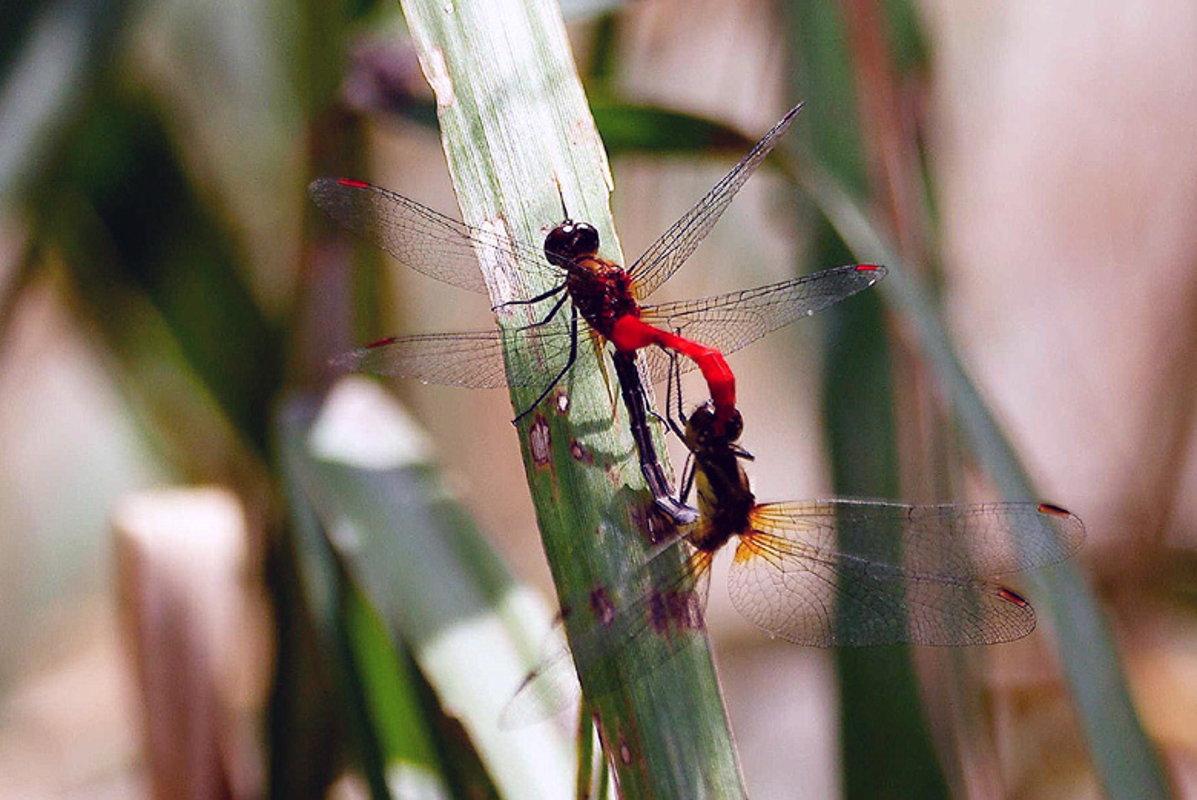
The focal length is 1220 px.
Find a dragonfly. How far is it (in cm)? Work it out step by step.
Pixel: (817, 573)
Opposite edges: (573, 610), (1084, 536)
Size in pixels = sqrt((1084 - 573)**2 + (610 - 536)**2) = 516 px
Actual size ~ 4.0 cm
Distance = focal length * actual size / size in pixels = 1220 * 4.0 / 516 = 9.5 cm
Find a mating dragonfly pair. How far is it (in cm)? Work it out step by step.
Pixel: (777, 542)
Opposite edges: (323, 180), (1022, 634)
Size in pixels = sqrt((1022 - 323)**2 + (634 - 180)**2) = 833 px
Actual size ~ 6.5 cm
Distance = focal length * actual size / size in pixels = 1220 * 6.5 / 833 = 9.5 cm
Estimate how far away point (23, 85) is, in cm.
9.8
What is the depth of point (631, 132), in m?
0.113
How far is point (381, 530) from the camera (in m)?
0.106
